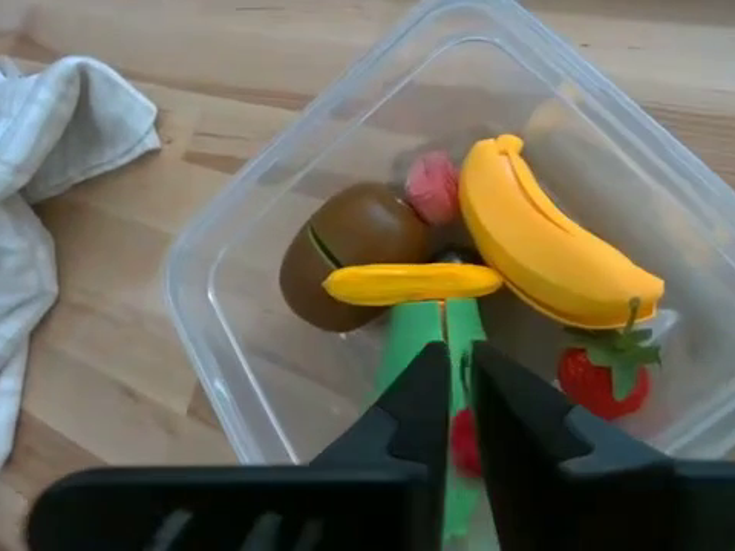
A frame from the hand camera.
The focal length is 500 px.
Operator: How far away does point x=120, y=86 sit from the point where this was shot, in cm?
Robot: about 31.1 cm
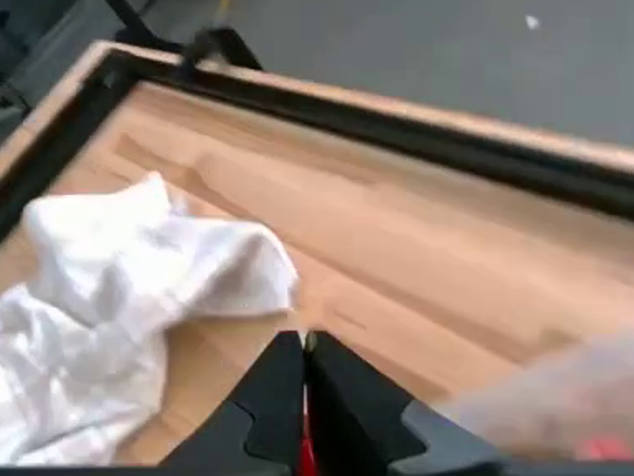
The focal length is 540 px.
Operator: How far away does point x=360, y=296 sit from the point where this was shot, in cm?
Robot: about 34.7 cm
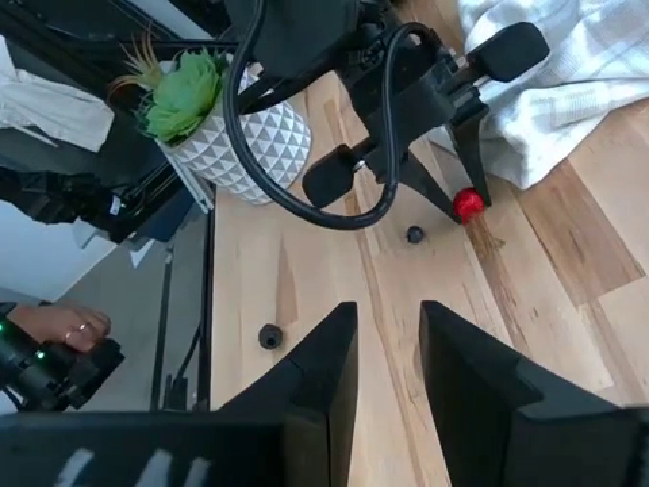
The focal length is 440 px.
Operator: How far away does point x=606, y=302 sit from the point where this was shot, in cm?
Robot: about 25.5 cm
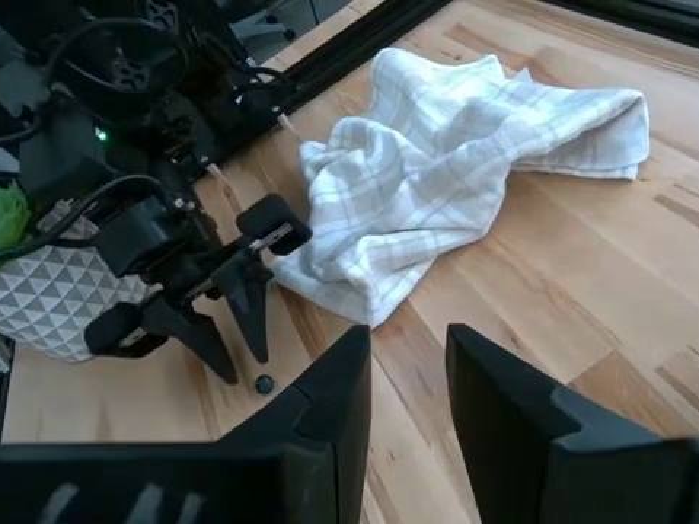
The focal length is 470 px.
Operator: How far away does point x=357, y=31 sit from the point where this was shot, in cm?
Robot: about 64.2 cm
